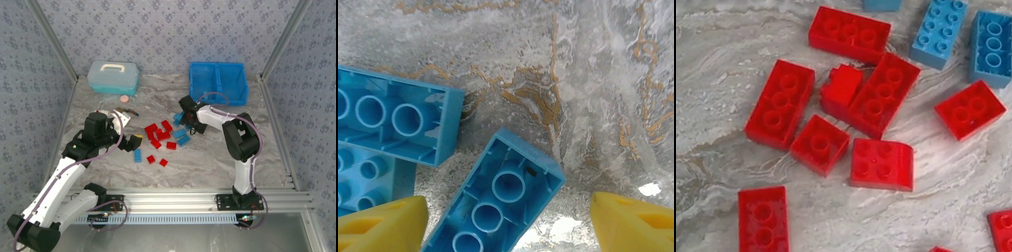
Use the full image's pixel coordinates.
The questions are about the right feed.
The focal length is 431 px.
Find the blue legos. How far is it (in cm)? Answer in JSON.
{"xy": [944, 21], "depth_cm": 37.3}
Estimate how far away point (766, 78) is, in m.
0.357
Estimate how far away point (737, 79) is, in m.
0.355
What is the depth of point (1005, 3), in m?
0.412
